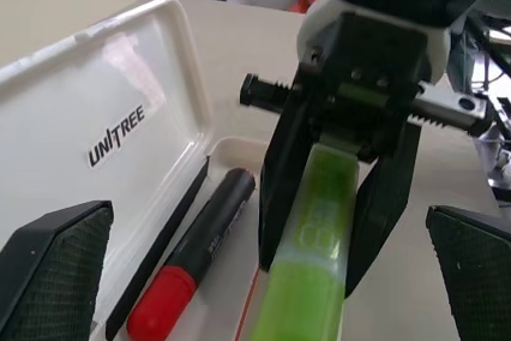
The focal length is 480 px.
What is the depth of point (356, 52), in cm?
16.2
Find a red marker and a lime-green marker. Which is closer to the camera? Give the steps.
Red marker: pixel (158, 309), depth ~ 19.6 cm
Lime-green marker: pixel (294, 337), depth ~ 13.5 cm
Compare the depths: 13.5 < 19.6
Closer: lime-green marker
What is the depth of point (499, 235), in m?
0.078
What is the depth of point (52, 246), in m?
0.074
